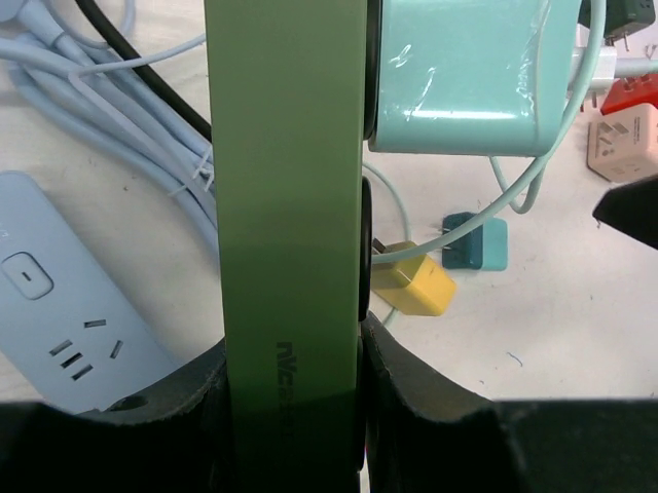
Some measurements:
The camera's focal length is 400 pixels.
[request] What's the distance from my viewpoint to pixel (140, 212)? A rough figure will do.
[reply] About 0.20 m from the camera.
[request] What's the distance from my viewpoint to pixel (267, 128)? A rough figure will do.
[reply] About 0.07 m from the camera.
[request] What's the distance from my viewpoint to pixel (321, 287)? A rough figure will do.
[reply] About 0.08 m from the camera.
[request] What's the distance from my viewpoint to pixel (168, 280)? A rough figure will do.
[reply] About 0.20 m from the camera.
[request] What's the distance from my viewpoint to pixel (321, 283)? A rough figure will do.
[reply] About 0.08 m from the camera.
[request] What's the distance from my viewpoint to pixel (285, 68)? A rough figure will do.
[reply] About 0.07 m from the camera.
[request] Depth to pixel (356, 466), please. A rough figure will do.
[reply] Roughly 0.09 m.
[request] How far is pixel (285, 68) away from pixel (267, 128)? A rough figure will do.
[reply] Approximately 0.01 m.
